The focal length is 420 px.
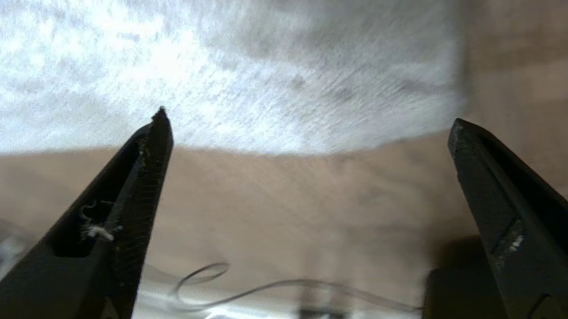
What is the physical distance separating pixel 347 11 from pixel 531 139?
19.1 cm

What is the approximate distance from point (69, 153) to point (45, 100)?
6.27 inches

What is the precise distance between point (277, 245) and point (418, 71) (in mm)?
506

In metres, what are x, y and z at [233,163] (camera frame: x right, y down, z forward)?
(-0.049, 0.004, 0.396)

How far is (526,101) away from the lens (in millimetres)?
260

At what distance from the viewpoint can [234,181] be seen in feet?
1.459

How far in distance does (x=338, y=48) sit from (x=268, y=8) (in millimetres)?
43

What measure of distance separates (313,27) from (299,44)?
0.015 m

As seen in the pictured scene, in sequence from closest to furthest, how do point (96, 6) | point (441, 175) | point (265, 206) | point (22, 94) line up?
1. point (96, 6)
2. point (22, 94)
3. point (441, 175)
4. point (265, 206)

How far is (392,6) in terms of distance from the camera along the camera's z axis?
18.9 centimetres

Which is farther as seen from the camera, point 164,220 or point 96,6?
point 164,220

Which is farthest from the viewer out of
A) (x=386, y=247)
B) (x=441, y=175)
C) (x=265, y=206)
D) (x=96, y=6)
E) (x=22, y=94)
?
(x=386, y=247)

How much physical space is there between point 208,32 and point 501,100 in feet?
0.608

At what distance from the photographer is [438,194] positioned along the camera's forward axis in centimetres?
40.4

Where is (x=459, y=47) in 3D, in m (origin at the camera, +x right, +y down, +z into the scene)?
(0.093, -0.060, 0.220)

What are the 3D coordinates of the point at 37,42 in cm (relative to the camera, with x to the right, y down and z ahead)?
(-14.8, -7.0, 24.3)

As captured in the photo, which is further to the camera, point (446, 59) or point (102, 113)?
point (102, 113)

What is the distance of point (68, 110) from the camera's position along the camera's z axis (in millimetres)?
319

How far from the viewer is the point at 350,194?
17.16 inches

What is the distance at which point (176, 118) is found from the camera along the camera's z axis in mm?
307

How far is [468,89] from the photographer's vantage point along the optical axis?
0.255 m

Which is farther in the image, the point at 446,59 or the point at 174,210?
the point at 174,210

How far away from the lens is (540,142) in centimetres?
30.1
